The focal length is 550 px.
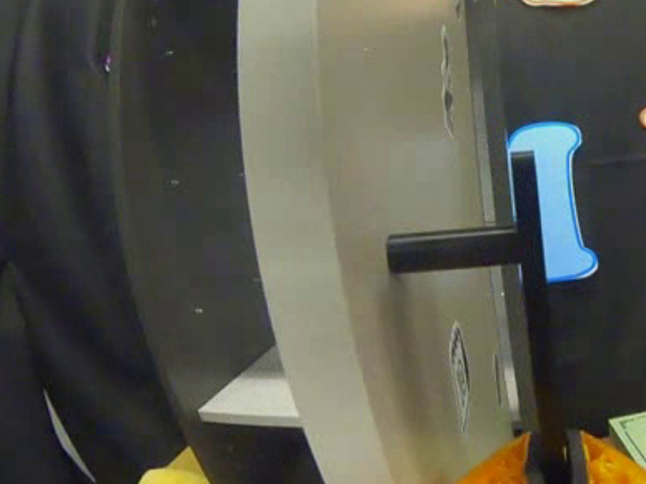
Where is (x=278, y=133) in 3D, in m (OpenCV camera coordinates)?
(-0.010, -0.024, 0.107)

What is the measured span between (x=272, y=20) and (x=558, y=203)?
0.80m

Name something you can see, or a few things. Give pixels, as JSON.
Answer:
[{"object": "handle", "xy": [528, 253]}]

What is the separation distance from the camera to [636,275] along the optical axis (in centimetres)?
78.7

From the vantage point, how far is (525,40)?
0.80m

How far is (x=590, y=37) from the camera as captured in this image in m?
0.78

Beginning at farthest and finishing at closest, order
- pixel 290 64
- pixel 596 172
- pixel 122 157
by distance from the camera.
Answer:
pixel 596 172, pixel 122 157, pixel 290 64

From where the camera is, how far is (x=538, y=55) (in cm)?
80.3

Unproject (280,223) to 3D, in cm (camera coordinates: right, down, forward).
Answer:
(-0.9, -0.4, 11.0)

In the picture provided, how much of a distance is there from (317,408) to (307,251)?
0.130ft

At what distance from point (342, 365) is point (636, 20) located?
38.27 inches

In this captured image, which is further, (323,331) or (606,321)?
(606,321)

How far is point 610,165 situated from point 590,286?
244mm

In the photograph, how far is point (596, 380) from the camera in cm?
82.1

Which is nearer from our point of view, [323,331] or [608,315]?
[323,331]

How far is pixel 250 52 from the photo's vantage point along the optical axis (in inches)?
4.16

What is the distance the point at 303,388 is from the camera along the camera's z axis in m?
0.12

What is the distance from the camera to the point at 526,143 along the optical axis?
0.80 m
